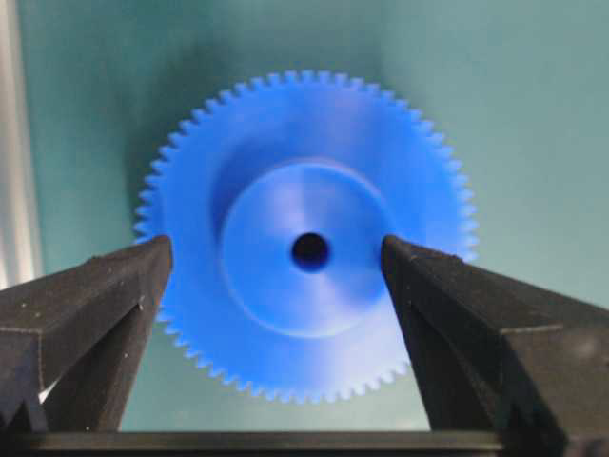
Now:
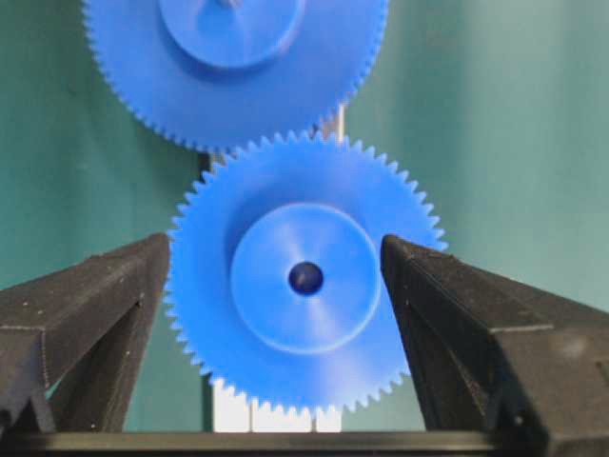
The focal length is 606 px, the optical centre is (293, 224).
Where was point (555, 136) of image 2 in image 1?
out of view
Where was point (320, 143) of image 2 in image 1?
moved
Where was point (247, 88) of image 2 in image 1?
out of view
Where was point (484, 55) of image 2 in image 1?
out of view
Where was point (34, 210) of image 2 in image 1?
out of view
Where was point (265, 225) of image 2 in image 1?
moved
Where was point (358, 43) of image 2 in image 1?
out of view
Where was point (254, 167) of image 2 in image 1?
moved
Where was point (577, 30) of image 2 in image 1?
out of view
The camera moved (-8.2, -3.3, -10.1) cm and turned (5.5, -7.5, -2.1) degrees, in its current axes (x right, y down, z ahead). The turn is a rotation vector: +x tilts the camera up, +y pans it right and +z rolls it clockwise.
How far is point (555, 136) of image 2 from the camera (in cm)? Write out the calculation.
In image 1: out of view, so can't triangulate
Depth ≈ 28.1 cm
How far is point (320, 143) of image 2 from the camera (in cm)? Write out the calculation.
In image 1: it moved, so can't triangulate
Depth ≈ 21.5 cm
